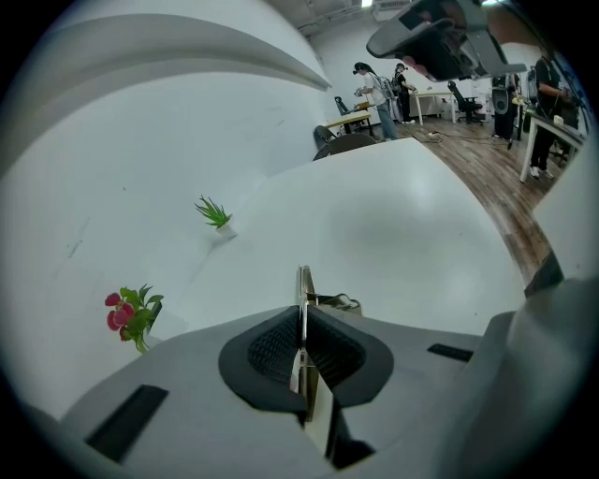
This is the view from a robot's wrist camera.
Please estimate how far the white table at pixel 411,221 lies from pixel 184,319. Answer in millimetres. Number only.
456
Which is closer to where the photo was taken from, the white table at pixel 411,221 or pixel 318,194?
white table at pixel 411,221
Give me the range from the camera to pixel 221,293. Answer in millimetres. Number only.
254
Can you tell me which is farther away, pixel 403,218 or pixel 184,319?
pixel 184,319
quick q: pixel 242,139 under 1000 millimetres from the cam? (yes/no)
yes
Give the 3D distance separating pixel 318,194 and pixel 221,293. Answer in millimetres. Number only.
312
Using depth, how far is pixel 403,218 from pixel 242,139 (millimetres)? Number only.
646
